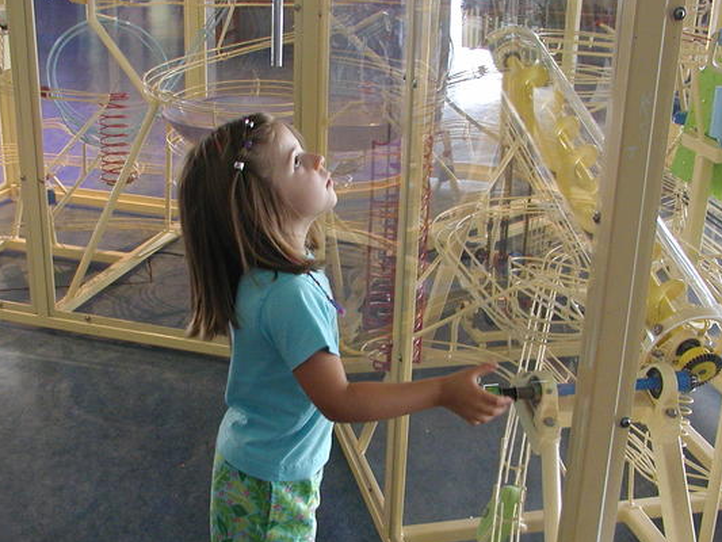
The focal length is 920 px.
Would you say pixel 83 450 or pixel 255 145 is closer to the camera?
pixel 255 145

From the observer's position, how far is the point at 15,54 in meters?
2.45

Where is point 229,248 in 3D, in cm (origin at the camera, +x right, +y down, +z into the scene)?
(-17, -3, 116)

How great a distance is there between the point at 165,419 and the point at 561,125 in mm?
1471

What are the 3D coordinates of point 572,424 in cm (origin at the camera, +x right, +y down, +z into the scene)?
(21, 15, 93)

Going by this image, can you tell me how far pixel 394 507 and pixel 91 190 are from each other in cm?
229

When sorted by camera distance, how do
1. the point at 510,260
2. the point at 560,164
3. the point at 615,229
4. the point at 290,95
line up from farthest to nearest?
the point at 290,95, the point at 510,260, the point at 560,164, the point at 615,229

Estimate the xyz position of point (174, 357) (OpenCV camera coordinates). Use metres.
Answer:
(-0.52, 0.24, 2.58)

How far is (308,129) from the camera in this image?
221cm

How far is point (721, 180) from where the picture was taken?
135 centimetres

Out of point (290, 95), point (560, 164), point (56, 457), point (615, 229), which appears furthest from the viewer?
point (290, 95)

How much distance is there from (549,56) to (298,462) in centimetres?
62

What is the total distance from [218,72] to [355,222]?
2.73 ft

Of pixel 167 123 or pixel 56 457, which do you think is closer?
pixel 56 457

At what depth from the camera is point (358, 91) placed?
6.37ft

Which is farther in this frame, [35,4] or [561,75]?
[35,4]

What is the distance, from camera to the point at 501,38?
116 cm

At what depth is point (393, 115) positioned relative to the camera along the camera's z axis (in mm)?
1677

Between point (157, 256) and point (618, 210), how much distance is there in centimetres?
270

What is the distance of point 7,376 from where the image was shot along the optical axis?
7.96ft

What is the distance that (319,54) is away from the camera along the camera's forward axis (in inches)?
85.2

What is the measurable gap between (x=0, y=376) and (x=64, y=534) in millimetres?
771

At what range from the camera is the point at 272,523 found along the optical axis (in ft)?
4.16
